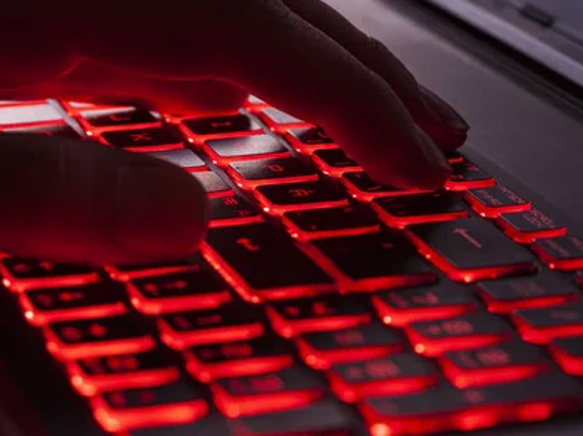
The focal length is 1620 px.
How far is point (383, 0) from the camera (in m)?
0.36
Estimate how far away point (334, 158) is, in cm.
28.8
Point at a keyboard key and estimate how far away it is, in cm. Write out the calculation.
Position in the image: (264, 264)
Opposite edges: (205, 242), (333, 288)
Size in the image = √((333 - 205)² + (288 - 242)²) = 136 px
Real size ≈ 2.1 cm
Distance = focal length × real size / size in the image = 1620 × 2.1 / 136 = 25.0 cm
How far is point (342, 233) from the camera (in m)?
0.26
